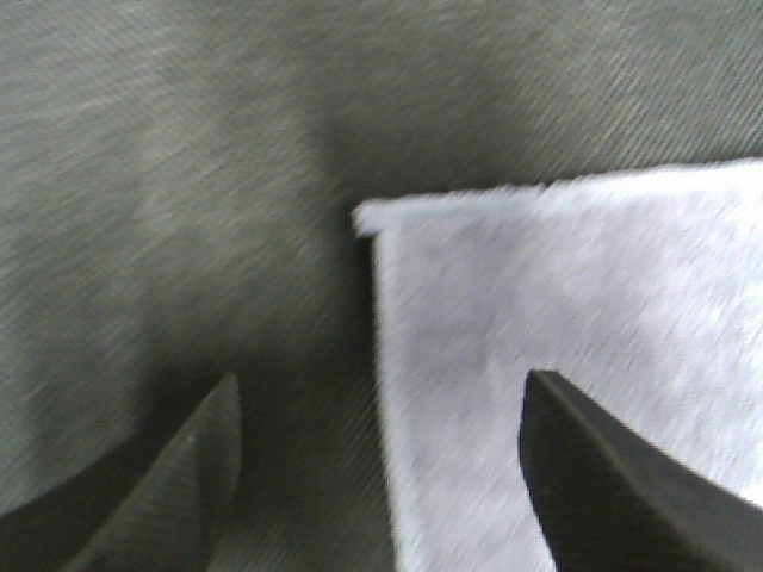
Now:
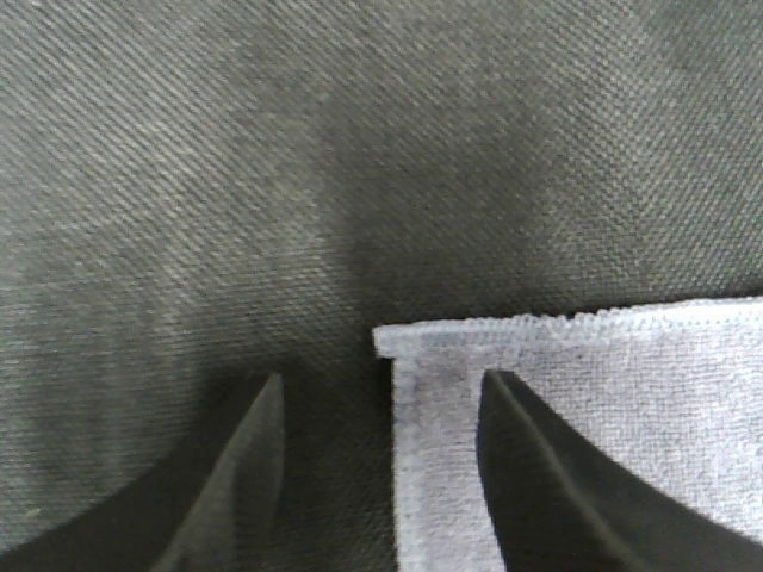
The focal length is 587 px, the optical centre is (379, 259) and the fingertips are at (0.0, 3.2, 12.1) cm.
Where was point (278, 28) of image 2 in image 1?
out of view
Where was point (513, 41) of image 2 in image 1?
out of view
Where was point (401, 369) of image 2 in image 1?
[381, 249]
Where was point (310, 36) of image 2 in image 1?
out of view
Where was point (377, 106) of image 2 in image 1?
out of view
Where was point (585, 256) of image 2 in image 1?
[561, 127]
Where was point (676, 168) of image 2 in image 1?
[644, 40]
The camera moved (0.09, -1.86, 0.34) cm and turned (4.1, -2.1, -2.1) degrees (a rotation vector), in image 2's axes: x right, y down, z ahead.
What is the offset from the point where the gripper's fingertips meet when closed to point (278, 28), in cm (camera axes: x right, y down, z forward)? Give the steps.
Same point in image 1: out of view, so can't triangulate
Depth: about 13.7 cm
Right of the camera = (x - centre x) * depth / focal length = (278 - 379) * 13.7 / 587 = -2.4 cm
Down from the camera = (y - centre y) * depth / focal length = (28 - 259) * 13.7 / 587 = -5.4 cm
From the fingertips = (right, down, depth) - fingertips = (-2.4, -5.4, 13.7) - (0.0, 3.2, 12.1) = (-2.4, -8.6, 1.6) cm
Is that point where the fingertips would close? no
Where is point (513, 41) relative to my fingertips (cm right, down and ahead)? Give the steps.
Same point in image 1: out of view, so can't triangulate
Depth: about 14.0 cm
Right of the camera = (x - centre x) * depth / focal length = (513 - 379) * 14.0 / 587 = 3.2 cm
Down from the camera = (y - centre y) * depth / focal length = (41 - 259) * 14.0 / 587 = -5.2 cm
From the fingertips = (right, down, depth) - fingertips = (3.2, -5.2, 14.0) - (0.0, 3.2, 12.1) = (3.2, -8.4, 1.9) cm
Is that point where the fingertips would close? no
